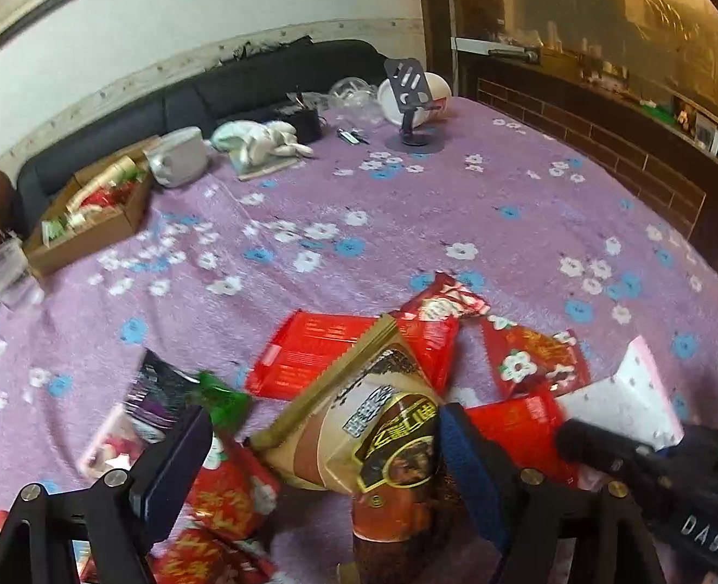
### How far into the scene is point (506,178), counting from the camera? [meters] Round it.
roughly 0.35 m

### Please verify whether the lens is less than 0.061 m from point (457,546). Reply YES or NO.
NO

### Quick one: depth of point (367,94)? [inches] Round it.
roughly 18 in

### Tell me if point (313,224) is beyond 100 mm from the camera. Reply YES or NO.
YES

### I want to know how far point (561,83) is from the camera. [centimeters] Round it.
roughly 74 cm

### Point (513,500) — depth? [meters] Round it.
roughly 0.06 m

